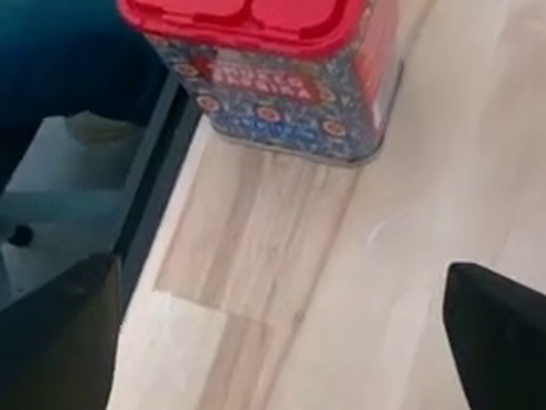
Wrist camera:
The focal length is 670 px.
Prompt: Tell me how far into the scene point [309, 384] sits, measured from the camera. [cm] Tell me briefly.
Response: Somewhere near 21.2 cm.

Prompt: distance from camera to point [443, 201]? [cm] Tell me briefly.
Response: 22.0 cm from the camera.

Prompt: How far does the camera sit from point [489, 278]? [cm] Answer in a sentence.
Response: It's about 10.3 cm away.

Prompt: Depth-wise, how much farther is point [120, 40] than point [499, 361]? [cm] Answer in a sentence.
Response: That's about 44.1 cm.

Prompt: From the camera, how far is point [540, 13]? [cm] Tell me briefly.
Response: About 23.2 cm.

Prompt: Tell me how far into the scene point [338, 174] sits, measured from the camera. [cm] Tell me briefly.
Response: Around 23.1 cm.

Prompt: Estimate how far point [338, 174] lies from point [540, 13] in the physical scene. [cm] Tell me briefly.
Response: Estimated: 8.8 cm.

